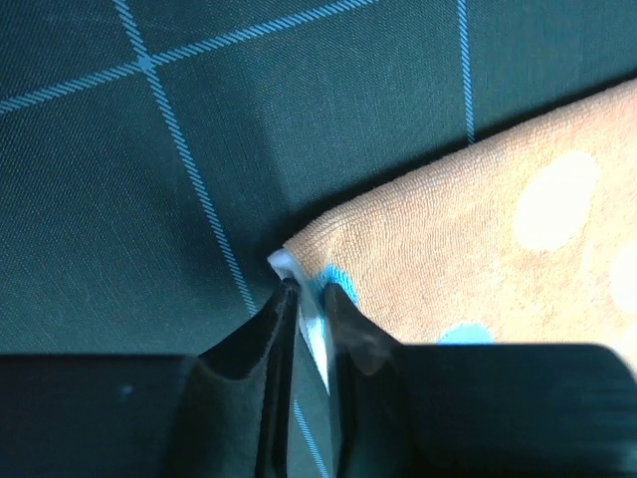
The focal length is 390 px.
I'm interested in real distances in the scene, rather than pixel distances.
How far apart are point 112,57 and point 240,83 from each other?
0.04 meters

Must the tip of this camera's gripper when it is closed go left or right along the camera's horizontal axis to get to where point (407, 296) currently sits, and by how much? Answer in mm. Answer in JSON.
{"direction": "right", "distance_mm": 42}

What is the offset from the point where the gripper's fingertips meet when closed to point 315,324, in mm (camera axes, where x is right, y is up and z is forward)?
(2, -14, 4)

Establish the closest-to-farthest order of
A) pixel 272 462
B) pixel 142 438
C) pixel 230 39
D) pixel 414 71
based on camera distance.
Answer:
pixel 142 438 < pixel 272 462 < pixel 230 39 < pixel 414 71

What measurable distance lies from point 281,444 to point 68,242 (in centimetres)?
9.1

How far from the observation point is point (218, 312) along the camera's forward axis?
0.15m

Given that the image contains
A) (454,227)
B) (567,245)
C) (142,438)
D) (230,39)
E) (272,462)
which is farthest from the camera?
(567,245)

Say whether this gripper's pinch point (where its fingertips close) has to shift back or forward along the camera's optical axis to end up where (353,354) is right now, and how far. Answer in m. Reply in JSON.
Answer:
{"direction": "back", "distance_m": 0.070}

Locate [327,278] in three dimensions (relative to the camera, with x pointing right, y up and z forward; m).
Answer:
(0.003, -0.014, 0.147)

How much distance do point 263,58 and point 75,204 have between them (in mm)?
73

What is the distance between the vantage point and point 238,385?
0.144ft

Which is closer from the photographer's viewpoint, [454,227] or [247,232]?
[247,232]

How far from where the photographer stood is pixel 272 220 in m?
0.14

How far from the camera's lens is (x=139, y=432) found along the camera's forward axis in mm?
30

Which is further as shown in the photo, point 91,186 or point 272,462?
point 91,186

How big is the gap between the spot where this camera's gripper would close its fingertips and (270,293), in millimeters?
16

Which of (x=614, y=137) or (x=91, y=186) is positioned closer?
(x=91, y=186)

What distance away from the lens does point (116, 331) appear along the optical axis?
0.452 ft

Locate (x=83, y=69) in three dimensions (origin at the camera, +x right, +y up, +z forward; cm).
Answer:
(-6.4, 4.7, 10.5)

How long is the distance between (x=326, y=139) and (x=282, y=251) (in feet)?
0.14

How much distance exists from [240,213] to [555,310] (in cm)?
18.1

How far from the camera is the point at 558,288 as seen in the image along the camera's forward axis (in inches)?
8.09

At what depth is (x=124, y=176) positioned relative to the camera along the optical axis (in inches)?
4.69

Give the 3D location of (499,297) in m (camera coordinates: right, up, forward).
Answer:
(0.088, -0.028, 0.191)

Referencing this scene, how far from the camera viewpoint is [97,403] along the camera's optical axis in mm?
32

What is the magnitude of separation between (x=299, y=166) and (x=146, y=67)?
5.5cm

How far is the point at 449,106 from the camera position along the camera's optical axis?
14.6 centimetres
